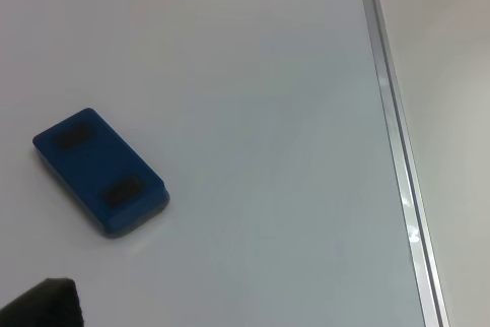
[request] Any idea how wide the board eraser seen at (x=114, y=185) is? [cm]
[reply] 5.5 cm.
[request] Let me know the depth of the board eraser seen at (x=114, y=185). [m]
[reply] 0.475 m.
